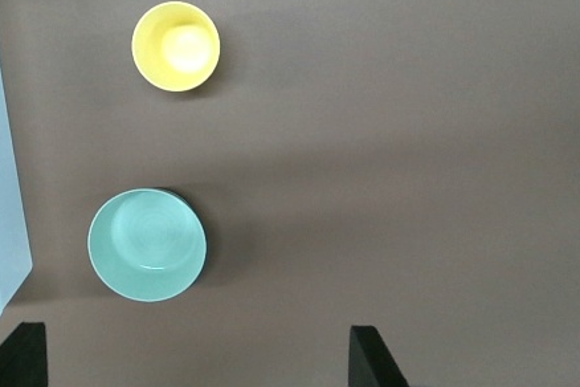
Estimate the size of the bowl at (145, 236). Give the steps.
Real size ≈ 12.3 cm
Opposite edges: (88, 245), (205, 245)
Size in pixels = 205 - 88 = 117 px
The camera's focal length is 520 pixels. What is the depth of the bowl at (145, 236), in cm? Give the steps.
Distance from the camera = focal length · real size / size in pixels = 520 · 12.3 / 117 = 54.7 cm
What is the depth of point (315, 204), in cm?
55.0
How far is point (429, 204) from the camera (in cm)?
54.6
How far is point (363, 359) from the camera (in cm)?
13.0
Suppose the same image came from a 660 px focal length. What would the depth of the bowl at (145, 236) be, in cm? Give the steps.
Distance from the camera = focal length · real size / size in pixels = 660 · 12.3 / 117 = 69.4 cm
